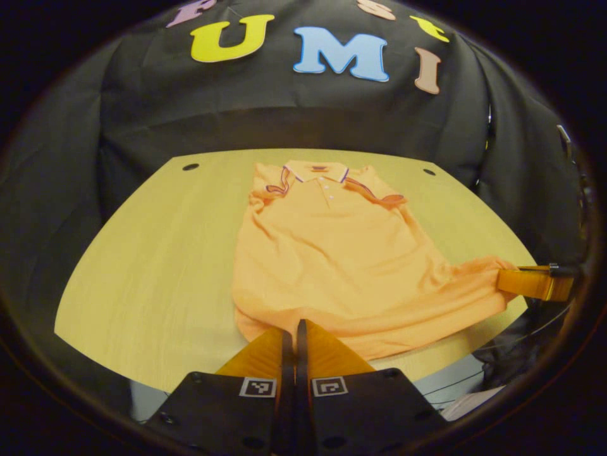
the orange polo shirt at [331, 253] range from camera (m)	0.305
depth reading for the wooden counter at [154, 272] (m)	0.250
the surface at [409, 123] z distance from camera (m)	0.647
